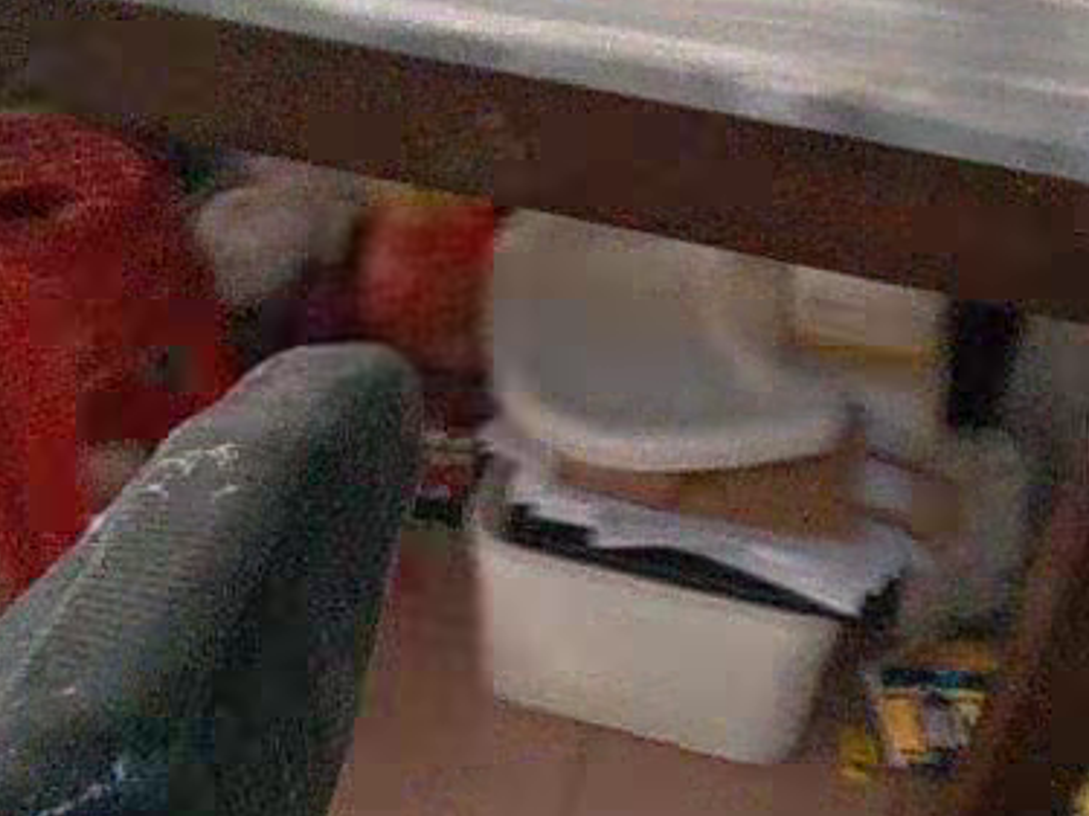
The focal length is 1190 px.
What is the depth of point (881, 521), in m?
0.927
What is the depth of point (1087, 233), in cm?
50.4
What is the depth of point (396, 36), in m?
0.488
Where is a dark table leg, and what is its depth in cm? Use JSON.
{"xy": [1075, 657], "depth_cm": 62.0}
